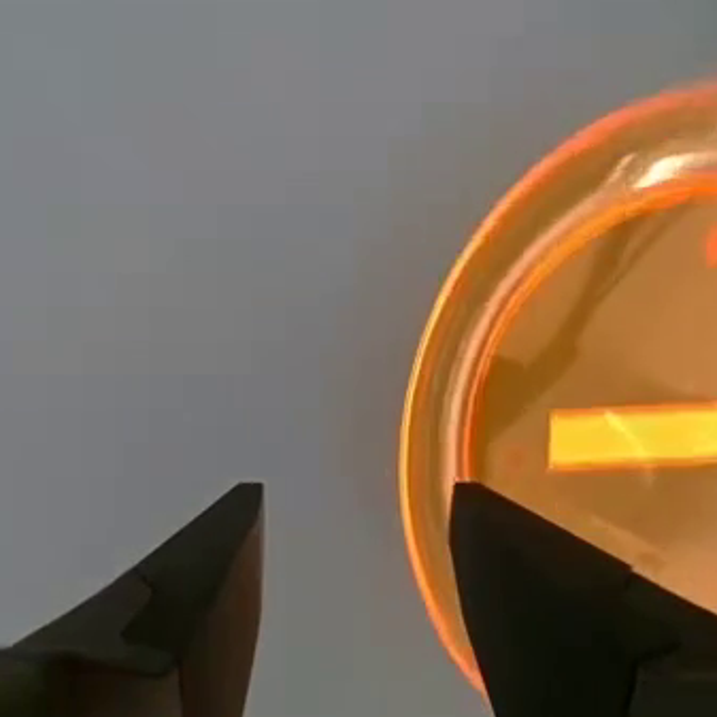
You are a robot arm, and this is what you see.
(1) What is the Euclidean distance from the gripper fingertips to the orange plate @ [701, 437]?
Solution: Roughly 0.101 m
